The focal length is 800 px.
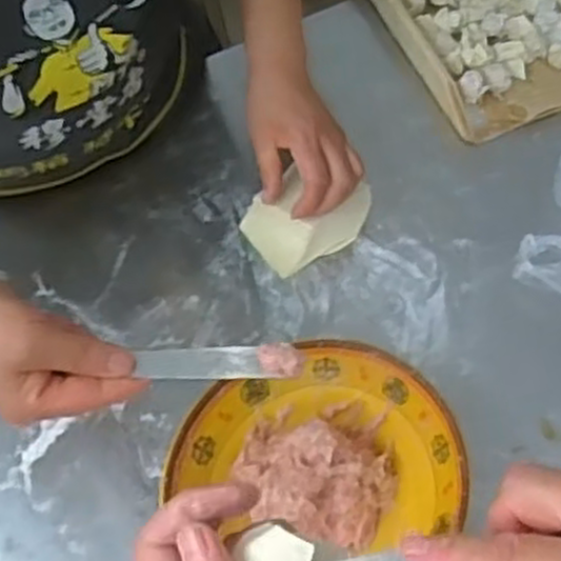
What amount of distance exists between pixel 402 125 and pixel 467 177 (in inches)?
3.73

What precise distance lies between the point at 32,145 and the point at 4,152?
24 millimetres

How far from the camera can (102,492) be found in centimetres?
64.0

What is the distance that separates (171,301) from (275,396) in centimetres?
16.0

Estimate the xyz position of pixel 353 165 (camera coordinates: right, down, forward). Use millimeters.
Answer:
(63, -99, 687)

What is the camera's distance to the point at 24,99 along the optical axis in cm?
62.1

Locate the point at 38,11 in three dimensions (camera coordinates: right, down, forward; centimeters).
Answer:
(-16.0, -18.2, 56.3)

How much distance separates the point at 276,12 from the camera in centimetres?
69.1

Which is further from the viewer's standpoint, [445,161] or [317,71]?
[317,71]

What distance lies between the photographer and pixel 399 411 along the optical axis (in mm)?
586

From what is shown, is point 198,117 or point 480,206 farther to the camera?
point 198,117

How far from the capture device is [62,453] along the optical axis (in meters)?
0.663

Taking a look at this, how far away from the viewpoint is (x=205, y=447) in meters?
0.587

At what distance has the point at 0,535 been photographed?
24.97 inches

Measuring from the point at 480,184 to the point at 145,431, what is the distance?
0.368 meters

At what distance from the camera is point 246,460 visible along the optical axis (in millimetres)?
586

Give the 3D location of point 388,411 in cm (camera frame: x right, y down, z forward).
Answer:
(8.1, 9.6, 59.0)

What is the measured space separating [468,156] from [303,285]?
8.61 inches

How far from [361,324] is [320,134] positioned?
0.165m

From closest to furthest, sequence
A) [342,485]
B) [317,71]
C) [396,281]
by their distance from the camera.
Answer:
[342,485] < [396,281] < [317,71]

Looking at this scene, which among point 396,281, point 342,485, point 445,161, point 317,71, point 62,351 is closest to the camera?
point 62,351

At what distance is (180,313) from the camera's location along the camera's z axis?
0.709 meters

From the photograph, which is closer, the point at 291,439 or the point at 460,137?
the point at 291,439
